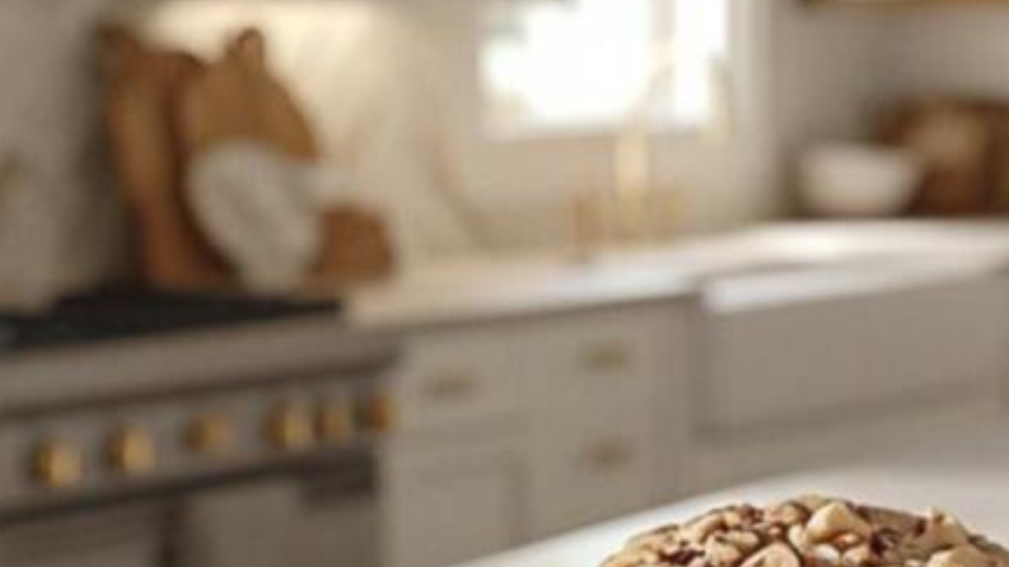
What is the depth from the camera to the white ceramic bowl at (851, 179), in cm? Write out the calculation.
Opposite edges: (797, 178), (921, 178)
True size across the view ≈ 28.4 cm
Size in the image = 921 − 797 = 124 px
Focal length ≈ 2790 px
Distance from the camera = focal length × true size / size in the image = 2790 × 28.4 / 124 = 639.0 cm
